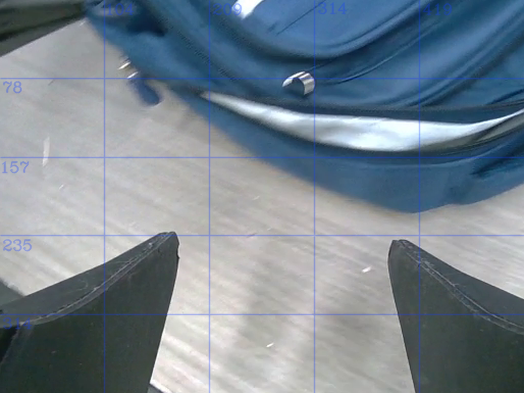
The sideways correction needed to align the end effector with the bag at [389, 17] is 4.8 cm to the right.
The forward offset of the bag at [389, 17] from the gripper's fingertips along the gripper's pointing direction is 9.6 cm.
